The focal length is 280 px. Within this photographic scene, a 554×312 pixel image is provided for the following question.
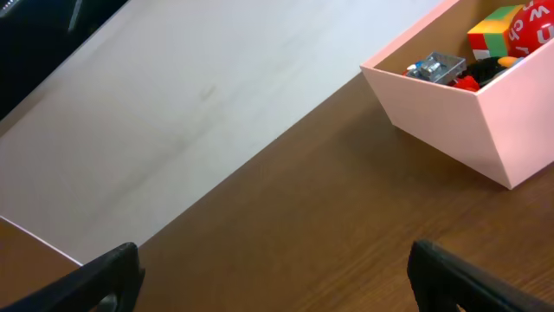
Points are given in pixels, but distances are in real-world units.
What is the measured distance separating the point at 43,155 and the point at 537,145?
0.786 m

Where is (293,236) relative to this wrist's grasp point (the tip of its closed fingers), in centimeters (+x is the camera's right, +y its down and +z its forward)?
(2.2, 7.0, 27.4)

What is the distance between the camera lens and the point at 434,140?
0.310 meters

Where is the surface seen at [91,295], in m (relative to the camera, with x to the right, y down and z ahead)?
(-0.047, 0.035, 0.070)

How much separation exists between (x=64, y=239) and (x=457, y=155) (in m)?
0.816

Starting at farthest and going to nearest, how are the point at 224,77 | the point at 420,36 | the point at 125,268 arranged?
1. the point at 224,77
2. the point at 420,36
3. the point at 125,268

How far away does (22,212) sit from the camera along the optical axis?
0.624m

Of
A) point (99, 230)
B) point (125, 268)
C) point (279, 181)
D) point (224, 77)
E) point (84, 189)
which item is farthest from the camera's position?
point (99, 230)

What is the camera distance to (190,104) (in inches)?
23.36

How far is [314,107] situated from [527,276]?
500mm

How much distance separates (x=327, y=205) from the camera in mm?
371

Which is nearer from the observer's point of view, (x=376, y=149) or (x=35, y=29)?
(x=376, y=149)

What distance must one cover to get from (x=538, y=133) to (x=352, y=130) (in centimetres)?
26.5

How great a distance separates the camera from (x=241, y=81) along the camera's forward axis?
0.593 m

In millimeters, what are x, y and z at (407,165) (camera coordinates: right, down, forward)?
(153, 11, 331)

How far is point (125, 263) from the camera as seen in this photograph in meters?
0.085

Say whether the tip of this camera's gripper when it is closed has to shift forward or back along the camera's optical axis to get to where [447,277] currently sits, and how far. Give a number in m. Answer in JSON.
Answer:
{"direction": "back", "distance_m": 0.021}

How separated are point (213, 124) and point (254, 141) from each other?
10.1 centimetres

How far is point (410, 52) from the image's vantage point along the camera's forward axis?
0.358 metres

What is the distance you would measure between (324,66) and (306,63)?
0.129ft

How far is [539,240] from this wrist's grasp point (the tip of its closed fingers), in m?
0.215

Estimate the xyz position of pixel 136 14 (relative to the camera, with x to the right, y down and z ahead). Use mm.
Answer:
(-262, -264, 516)

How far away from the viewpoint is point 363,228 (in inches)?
12.03

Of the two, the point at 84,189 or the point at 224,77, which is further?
the point at 84,189

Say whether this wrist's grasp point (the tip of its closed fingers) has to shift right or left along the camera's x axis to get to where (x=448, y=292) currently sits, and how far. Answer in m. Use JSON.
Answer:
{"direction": "right", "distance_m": 0.047}

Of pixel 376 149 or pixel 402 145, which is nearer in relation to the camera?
pixel 402 145

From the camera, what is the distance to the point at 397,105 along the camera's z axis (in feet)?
1.106
